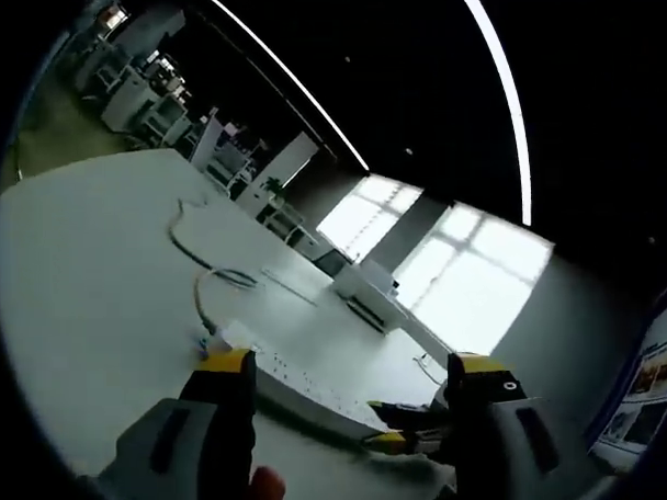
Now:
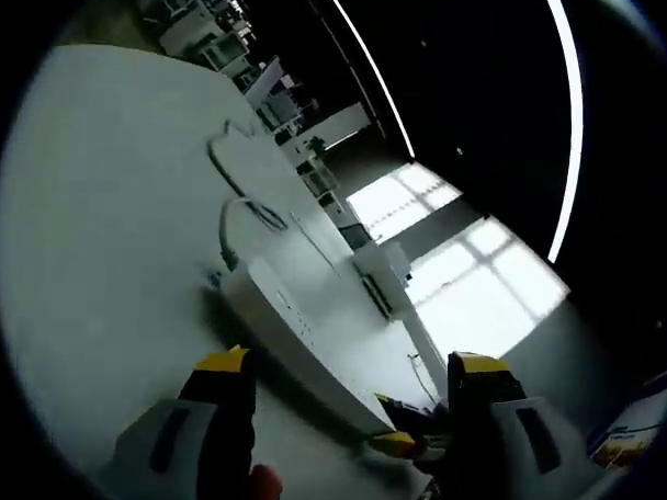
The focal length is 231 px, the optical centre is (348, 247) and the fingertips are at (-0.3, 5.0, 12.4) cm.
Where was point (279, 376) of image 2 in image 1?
[268, 403]
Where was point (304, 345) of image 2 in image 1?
[280, 381]
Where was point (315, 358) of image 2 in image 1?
[292, 389]
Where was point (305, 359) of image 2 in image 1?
[284, 391]
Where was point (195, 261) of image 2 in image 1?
[184, 332]
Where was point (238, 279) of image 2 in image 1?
[218, 344]
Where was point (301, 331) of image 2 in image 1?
[274, 369]
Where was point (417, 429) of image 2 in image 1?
[412, 426]
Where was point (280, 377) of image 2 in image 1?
[269, 403]
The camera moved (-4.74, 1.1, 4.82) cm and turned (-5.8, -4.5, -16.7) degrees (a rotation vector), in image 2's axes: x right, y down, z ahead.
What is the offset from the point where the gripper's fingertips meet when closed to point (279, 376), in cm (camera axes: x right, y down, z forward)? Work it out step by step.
Match in image 1: (268, 403)
Lens distortion: too large to triangulate
Depth ≈ 15.2 cm
Right of the camera ≈ -5.3 cm
Down from the camera ≈ 9.9 cm
Offset = (right, down, depth) - fingertips = (-5.3, 9.9, 15.2) - (-0.3, 5.0, 12.4) = (-5.0, 4.9, 2.8) cm
Would the fingertips close on that exact spot? no
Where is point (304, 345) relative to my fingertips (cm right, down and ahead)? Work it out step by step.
Match in image 1: (280, 381)
Lens distortion: too large to triangulate
Depth ≈ 14.8 cm
Right of the camera ≈ -3.0 cm
Down from the camera ≈ 6.8 cm
Offset = (right, down, depth) - fingertips = (-3.0, 6.8, 14.8) - (-0.3, 5.0, 12.4) = (-2.7, 1.8, 2.4) cm
Would the fingertips close on that exact spot? no
